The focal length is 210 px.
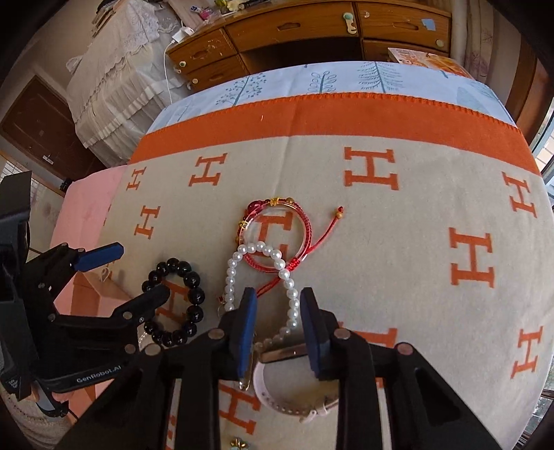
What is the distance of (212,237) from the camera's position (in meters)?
0.190

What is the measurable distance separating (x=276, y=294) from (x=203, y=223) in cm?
10.2

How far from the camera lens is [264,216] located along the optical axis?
0.586 feet

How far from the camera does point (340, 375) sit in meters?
0.066

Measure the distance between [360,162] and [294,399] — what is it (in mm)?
198

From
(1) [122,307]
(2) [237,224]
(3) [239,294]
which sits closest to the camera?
(1) [122,307]

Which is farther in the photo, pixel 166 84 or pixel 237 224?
pixel 166 84

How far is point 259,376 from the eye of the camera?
12.5 centimetres

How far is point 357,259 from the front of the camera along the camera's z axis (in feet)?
0.468

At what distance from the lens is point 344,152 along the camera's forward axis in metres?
0.173

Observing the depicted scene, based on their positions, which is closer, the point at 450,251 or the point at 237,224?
the point at 450,251

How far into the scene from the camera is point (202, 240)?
0.193m

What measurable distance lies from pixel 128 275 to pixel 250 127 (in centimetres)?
24.0

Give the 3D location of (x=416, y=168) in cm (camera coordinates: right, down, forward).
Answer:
(11.9, -6.0, 14.6)

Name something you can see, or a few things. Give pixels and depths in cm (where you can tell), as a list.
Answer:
- pearl bracelet (292, 298)
- pink watch (287, 353): 11.4 cm
- red cord bracelet (304, 221)

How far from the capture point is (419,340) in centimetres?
10.8

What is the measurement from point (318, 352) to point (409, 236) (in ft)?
0.365

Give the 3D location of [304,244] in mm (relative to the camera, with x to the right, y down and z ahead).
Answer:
(20, 4, 154)
